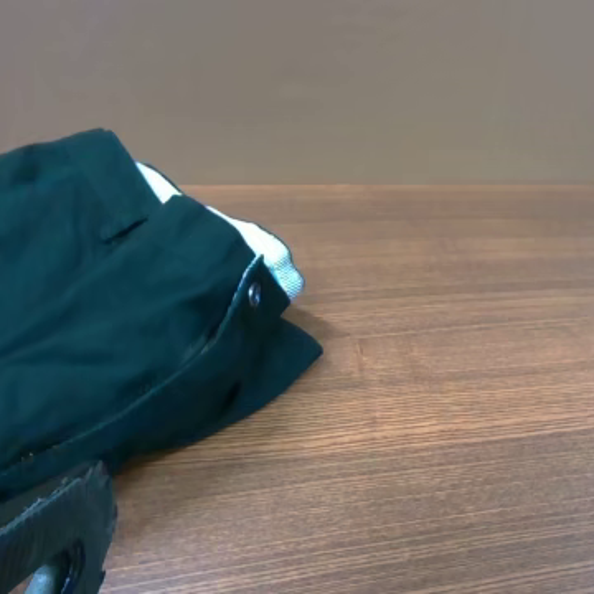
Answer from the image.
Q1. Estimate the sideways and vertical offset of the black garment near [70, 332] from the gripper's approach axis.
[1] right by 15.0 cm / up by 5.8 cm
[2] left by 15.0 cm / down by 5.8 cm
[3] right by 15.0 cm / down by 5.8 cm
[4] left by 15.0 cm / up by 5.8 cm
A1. 2

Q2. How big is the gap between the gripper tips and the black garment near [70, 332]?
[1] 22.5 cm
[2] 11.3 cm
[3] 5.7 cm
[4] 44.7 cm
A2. 1

